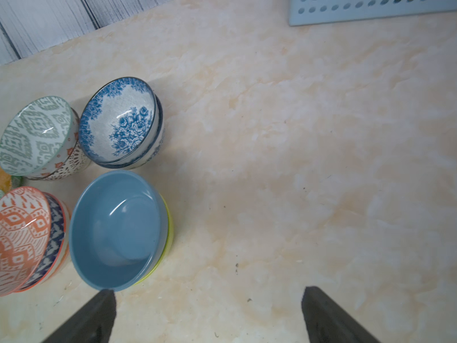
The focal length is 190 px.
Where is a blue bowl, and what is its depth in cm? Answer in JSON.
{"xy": [120, 218], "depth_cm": 24.6}
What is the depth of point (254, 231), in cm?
23.3
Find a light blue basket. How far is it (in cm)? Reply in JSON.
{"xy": [308, 11], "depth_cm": 27.8}
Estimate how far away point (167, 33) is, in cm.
36.1
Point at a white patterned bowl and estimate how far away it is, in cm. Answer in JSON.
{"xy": [118, 125], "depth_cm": 29.9}
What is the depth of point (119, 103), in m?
0.291
